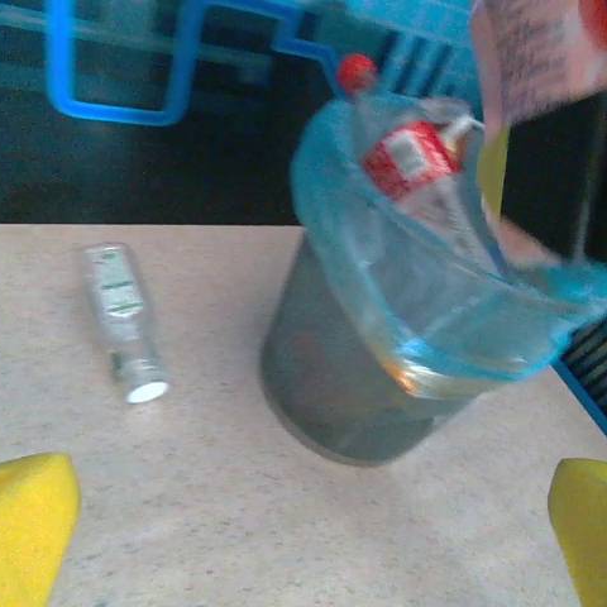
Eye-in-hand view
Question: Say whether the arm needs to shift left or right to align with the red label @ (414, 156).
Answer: Right

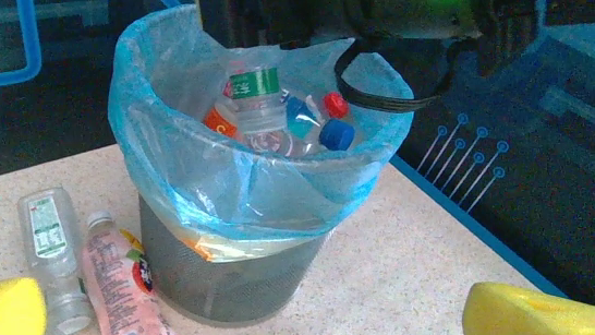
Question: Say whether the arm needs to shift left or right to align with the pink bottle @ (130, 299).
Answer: Left

